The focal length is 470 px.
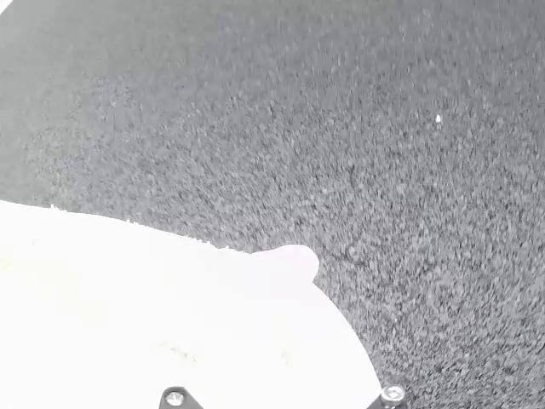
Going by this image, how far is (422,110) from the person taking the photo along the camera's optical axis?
20.2cm

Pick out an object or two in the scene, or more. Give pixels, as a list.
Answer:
- towel (111, 290)

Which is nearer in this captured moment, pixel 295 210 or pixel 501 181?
pixel 501 181

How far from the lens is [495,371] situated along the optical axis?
13.5 centimetres

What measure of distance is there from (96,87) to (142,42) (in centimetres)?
4.9

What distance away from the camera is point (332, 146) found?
207 millimetres

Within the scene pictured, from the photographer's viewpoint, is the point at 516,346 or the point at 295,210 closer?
the point at 516,346

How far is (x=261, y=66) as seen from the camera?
0.831 feet

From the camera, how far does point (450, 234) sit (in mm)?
167

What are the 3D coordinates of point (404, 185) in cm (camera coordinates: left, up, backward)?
(-5.1, 1.1, -18.5)

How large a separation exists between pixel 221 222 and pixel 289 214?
30 millimetres

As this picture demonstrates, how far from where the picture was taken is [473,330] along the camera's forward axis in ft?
0.48

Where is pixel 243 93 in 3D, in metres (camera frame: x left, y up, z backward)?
(0.019, 0.064, -0.246)

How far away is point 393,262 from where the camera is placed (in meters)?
0.17

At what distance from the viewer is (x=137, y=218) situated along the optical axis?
22.2 cm

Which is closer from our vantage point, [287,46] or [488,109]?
[488,109]

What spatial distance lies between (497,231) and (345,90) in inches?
4.11

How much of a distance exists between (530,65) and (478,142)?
0.211ft
